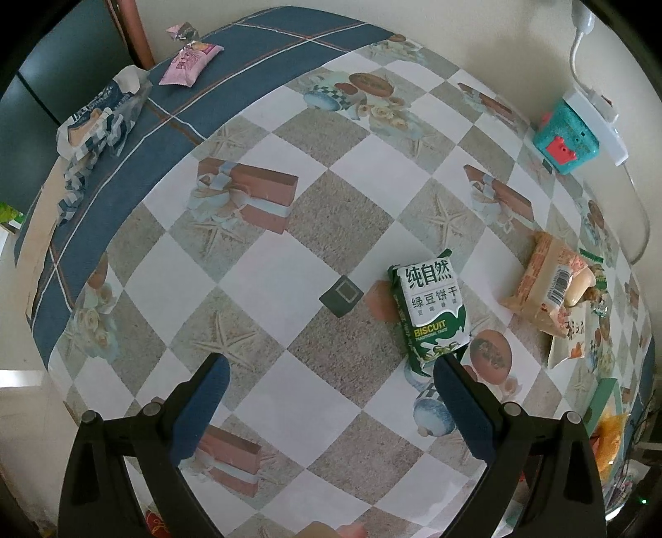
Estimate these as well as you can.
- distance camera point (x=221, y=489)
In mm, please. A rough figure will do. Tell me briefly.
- Roughly 136mm from the viewpoint.
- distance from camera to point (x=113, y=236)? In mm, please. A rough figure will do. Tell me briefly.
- Roughly 166mm.
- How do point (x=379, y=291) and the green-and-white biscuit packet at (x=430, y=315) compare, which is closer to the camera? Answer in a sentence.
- The green-and-white biscuit packet at (x=430, y=315) sits closer.
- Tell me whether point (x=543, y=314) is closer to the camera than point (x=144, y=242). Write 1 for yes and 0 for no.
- 1
